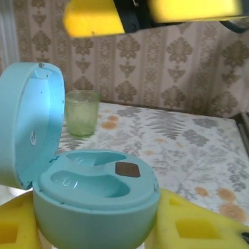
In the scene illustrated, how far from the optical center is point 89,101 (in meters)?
0.59

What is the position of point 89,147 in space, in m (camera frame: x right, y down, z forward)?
(-0.075, 0.048, 0.546)

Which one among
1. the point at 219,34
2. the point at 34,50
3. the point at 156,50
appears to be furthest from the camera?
the point at 34,50

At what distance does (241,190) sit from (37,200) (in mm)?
460

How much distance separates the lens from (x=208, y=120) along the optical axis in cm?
68.8

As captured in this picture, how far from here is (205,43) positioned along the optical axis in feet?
2.24

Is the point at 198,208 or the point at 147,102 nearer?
the point at 198,208

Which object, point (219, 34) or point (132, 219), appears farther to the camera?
point (219, 34)

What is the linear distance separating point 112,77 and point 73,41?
16.3 centimetres

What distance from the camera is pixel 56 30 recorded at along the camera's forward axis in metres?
0.75

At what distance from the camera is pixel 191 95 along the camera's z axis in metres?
0.76

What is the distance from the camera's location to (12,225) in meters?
0.07

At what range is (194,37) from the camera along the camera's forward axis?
0.68 metres

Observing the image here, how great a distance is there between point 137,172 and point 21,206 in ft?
0.12

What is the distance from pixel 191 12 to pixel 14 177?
0.360ft

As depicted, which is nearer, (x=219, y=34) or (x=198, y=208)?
(x=198, y=208)

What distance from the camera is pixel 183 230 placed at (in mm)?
73

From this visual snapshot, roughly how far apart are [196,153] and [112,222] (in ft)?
1.68

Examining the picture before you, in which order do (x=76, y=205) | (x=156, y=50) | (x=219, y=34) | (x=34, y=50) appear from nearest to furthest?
(x=76, y=205) < (x=219, y=34) < (x=156, y=50) < (x=34, y=50)

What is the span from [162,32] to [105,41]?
165mm

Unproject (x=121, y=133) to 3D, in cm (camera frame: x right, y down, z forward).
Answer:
(-0.8, 2.2, 60.4)

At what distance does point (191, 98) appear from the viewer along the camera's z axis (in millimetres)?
760

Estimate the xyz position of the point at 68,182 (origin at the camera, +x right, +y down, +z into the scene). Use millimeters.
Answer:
(-17, 18, 78)
